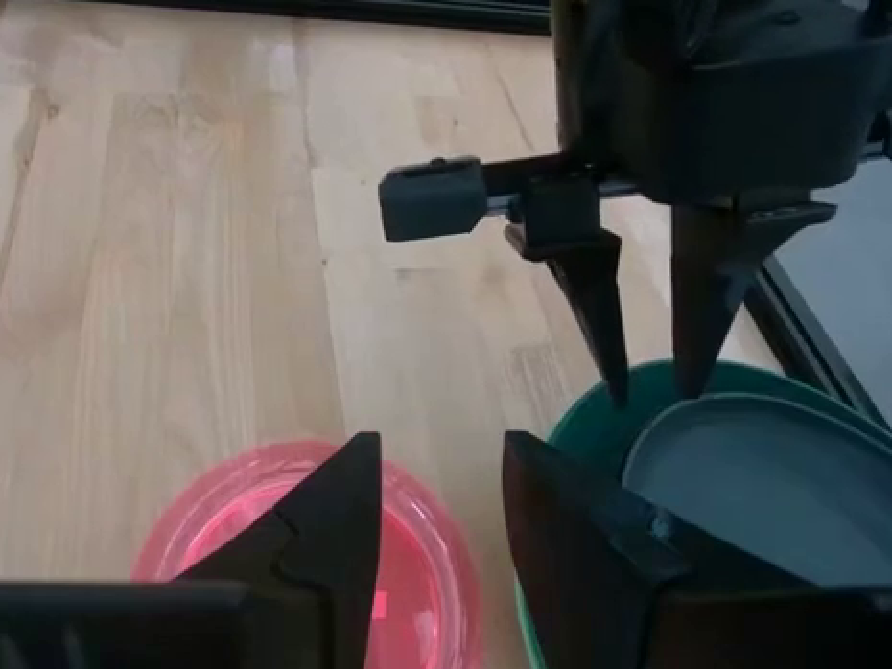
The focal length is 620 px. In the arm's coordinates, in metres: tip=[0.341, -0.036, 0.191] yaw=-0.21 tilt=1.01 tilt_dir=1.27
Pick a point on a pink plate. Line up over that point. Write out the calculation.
Pink plate: pixel (424, 643)
Spot straight below the gripper: (339, 662)
Offset right in the picture ≈ 0.037 m
Offset up in the picture ≈ 0.008 m
Picture right, in the arm's axes = (cos(yaw), sin(yaw)) = (cos(-0.21), sin(-0.21)) = (0.978, -0.208)
Picture up, in the arm's axes = (-sin(yaw), cos(yaw)) = (0.208, 0.978)
Move = offset right × picture right + offset up × picture up = 0.037 × (0.978, -0.208) + 0.008 × (0.208, 0.978) = (0.038, 0.000) m
New position = tip + move = (0.341, -0.036) + (0.038, 0.000) = (0.379, -0.036) m
Distance to move = √(0.038² + 0.000²) = 0.038 m
Lined up before the move (within 0.02 m)? 0.038 ≥ 0.02, so no
